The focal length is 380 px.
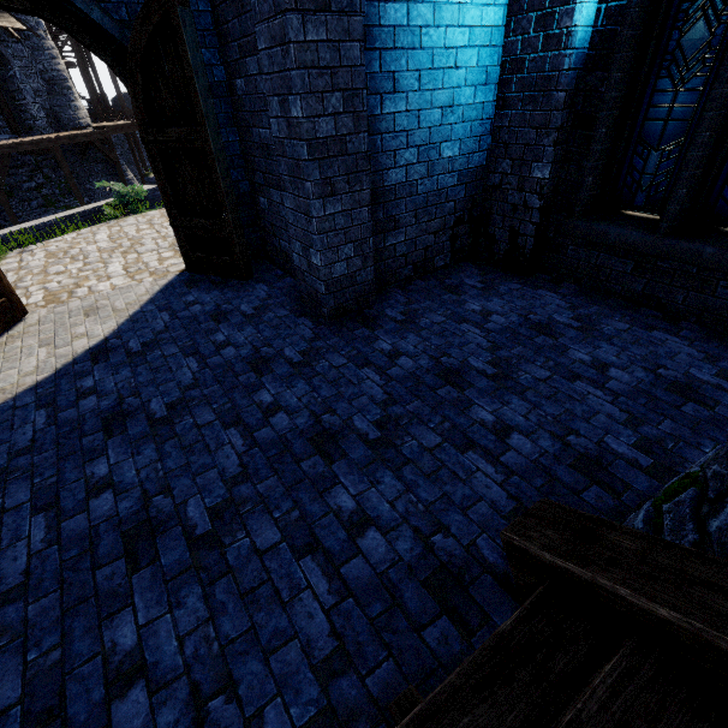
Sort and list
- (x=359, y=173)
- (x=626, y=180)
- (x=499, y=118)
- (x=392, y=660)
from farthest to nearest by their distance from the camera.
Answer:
1. (x=499, y=118)
2. (x=626, y=180)
3. (x=359, y=173)
4. (x=392, y=660)

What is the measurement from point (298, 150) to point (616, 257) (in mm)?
4109

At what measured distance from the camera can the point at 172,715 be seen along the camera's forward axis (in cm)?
187

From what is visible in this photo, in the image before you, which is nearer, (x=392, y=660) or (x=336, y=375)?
(x=392, y=660)

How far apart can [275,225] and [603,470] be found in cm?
543

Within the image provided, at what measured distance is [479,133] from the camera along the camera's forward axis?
5.49 m

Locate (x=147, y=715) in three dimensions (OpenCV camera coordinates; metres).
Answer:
(-1.08, 1.76, 1.88)

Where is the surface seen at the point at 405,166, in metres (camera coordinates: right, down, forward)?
(0.54, -2.55, 5.03)

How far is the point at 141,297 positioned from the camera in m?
6.09

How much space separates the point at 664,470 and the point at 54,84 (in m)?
32.9

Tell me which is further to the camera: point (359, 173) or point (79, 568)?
point (359, 173)

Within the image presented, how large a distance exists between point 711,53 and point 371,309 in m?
4.29

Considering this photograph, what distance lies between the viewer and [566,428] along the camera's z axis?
3.30 m

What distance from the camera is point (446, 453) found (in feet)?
10.3

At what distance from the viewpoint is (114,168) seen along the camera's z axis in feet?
84.8

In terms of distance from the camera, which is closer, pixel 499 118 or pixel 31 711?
pixel 31 711

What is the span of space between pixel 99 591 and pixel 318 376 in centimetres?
246

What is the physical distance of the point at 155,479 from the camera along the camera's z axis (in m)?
3.09

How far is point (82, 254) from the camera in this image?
8201 mm

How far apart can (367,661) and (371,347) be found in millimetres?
3056

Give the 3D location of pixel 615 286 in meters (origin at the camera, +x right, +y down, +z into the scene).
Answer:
(3.30, -1.01, 5.10)

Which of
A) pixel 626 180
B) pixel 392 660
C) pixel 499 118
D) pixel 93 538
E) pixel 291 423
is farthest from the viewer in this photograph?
pixel 499 118

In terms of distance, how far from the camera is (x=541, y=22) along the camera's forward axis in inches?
176
